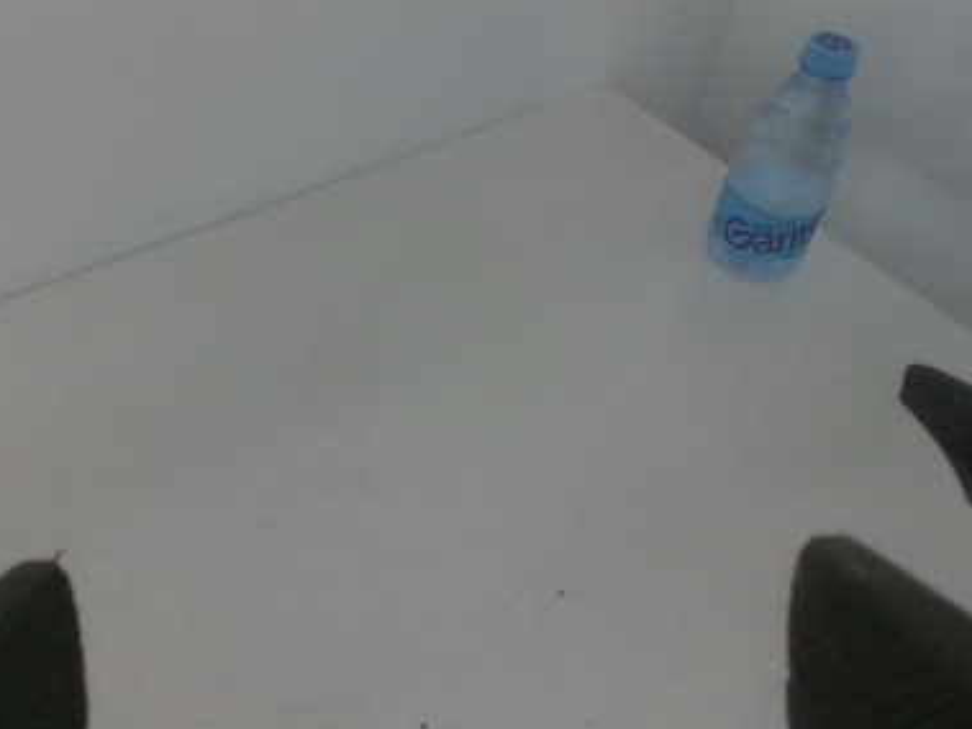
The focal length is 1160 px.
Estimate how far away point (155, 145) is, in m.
0.707
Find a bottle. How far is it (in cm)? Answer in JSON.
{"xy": [778, 160], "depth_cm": 70.8}
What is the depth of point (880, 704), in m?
0.099
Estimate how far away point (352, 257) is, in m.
0.768
